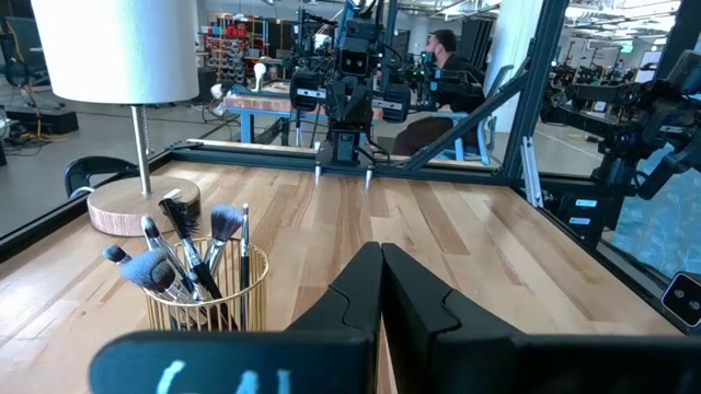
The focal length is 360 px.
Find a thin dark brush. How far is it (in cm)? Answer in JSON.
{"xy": [227, 218], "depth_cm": 25.0}
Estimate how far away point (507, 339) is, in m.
0.039
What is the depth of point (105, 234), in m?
0.445
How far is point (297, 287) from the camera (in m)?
0.380
